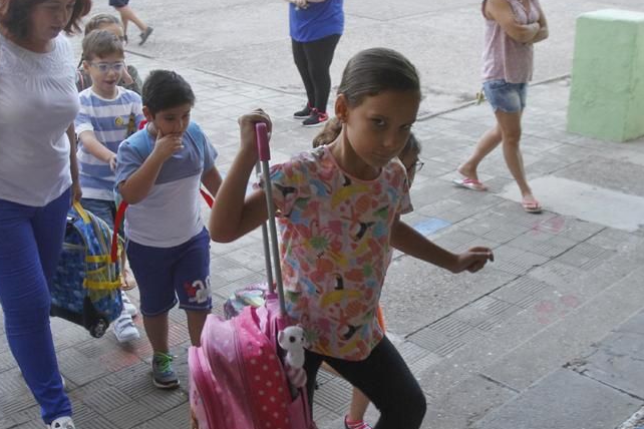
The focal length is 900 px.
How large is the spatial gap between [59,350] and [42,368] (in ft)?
2.92

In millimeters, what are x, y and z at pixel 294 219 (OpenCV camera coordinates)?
(-76, 12, 2480)

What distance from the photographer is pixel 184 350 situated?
4.33 metres

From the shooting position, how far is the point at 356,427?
354cm

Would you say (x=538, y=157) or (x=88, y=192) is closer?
(x=88, y=192)

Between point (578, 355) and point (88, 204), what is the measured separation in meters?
2.39

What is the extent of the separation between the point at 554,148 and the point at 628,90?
2.54 ft

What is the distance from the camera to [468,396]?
12.6ft

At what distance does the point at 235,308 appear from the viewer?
3064 mm

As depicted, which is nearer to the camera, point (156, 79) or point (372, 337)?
point (372, 337)

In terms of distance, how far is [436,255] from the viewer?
9.01ft

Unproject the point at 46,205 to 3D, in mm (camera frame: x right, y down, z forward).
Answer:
(-1067, -33, 3487)

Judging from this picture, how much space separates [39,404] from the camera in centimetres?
367

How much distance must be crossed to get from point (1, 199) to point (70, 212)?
545mm

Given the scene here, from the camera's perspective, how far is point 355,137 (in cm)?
242

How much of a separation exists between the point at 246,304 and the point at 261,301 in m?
0.11

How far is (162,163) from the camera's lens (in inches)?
137

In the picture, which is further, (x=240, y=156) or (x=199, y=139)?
(x=199, y=139)

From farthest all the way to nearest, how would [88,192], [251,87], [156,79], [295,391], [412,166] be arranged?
[251,87], [88,192], [156,79], [412,166], [295,391]

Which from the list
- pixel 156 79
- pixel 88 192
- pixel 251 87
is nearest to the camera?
pixel 156 79

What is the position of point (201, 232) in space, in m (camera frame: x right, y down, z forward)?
(-0.52, 0.08, 3.86)

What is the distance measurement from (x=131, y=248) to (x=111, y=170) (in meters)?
0.63

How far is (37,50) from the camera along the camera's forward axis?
331 centimetres
